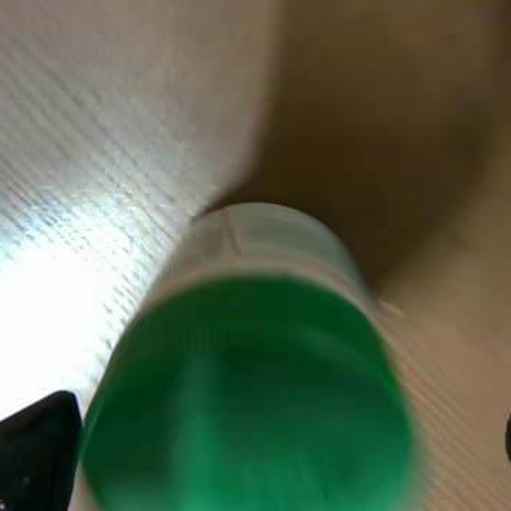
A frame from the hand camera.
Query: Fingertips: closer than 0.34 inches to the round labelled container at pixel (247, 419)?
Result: no
